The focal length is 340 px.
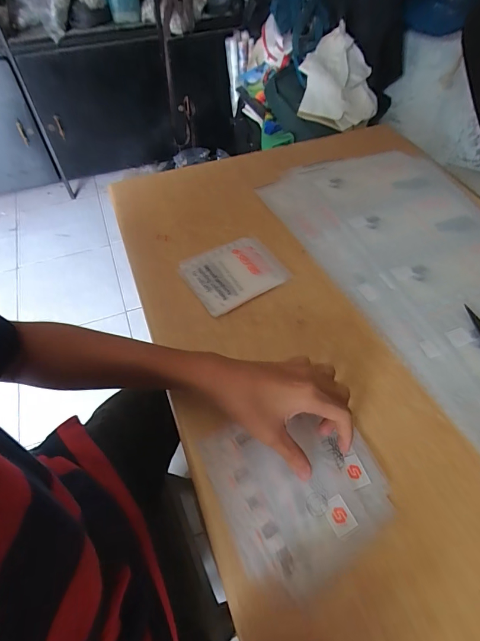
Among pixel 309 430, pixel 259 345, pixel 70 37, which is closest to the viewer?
pixel 309 430

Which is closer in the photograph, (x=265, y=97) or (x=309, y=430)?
(x=309, y=430)

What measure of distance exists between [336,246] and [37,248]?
1.497 metres

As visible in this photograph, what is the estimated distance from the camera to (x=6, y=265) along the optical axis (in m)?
1.487

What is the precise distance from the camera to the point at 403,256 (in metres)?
0.491

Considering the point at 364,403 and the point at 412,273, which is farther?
the point at 412,273

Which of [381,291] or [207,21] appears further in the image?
[207,21]

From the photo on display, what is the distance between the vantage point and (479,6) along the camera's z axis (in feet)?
2.110

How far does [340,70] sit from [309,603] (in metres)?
1.360

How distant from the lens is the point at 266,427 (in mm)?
302

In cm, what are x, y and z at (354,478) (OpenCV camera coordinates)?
(10.7, 14.9, 33.4)

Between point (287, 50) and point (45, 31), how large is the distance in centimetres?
85.8

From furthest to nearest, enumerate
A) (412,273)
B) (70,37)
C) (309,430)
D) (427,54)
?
(70,37)
(427,54)
(412,273)
(309,430)

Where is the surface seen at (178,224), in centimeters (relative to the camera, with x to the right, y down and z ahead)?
(-9.7, -15.2, 53.1)

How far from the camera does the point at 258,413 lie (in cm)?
30.0

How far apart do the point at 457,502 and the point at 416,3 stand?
1.128m

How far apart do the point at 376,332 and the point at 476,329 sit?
0.118 m

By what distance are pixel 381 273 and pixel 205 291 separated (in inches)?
9.59

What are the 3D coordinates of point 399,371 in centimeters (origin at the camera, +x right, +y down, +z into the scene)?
(18.1, 5.7, 40.1)

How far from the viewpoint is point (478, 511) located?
1.055 ft

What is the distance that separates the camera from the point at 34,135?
139.5cm

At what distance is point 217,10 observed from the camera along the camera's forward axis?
1.287 m

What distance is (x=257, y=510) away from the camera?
1.040 ft
